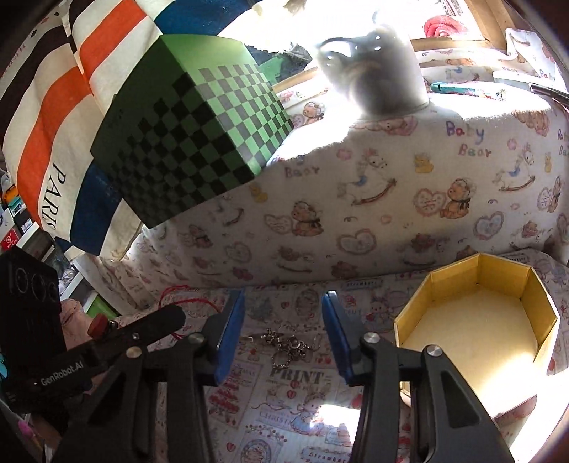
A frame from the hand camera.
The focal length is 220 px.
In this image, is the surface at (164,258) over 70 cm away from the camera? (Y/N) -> N
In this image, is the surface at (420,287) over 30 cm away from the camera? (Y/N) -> N
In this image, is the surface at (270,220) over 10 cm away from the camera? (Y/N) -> Y
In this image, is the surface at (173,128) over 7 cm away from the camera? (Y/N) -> Y
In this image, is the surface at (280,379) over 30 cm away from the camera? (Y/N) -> N
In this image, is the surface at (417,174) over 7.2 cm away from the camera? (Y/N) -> Y
